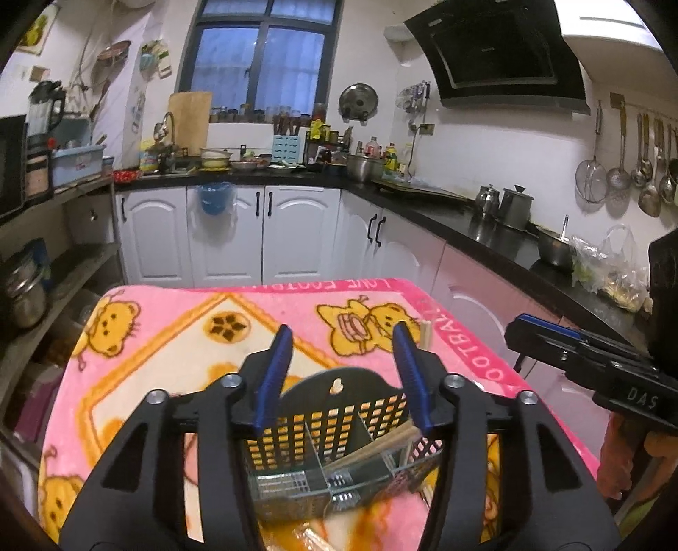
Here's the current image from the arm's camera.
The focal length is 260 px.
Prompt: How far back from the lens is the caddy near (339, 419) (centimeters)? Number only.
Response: 20.7

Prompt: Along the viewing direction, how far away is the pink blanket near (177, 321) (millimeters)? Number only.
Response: 418

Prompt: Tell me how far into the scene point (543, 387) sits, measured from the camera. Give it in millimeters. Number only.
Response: 372

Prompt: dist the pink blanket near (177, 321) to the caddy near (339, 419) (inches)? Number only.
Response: 14.6

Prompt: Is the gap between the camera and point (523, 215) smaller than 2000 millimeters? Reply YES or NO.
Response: YES

